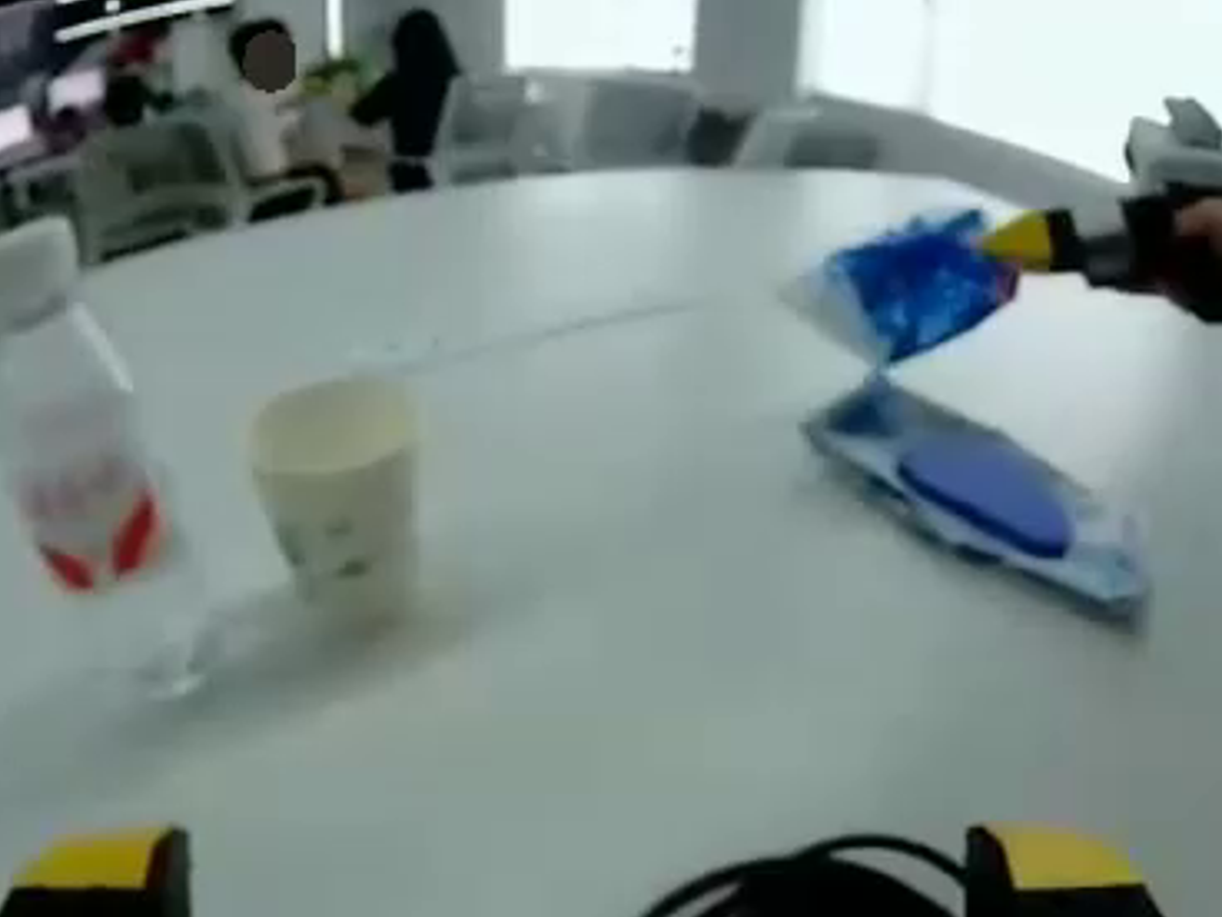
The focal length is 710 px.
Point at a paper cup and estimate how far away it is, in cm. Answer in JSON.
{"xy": [333, 446], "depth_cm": 25.6}
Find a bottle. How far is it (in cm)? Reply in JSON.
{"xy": [84, 473], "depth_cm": 17.3}
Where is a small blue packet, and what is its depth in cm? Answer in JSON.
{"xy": [901, 290], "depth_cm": 34.9}
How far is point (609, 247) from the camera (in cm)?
70.9
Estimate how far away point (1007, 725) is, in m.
0.233
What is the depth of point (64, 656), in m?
0.246
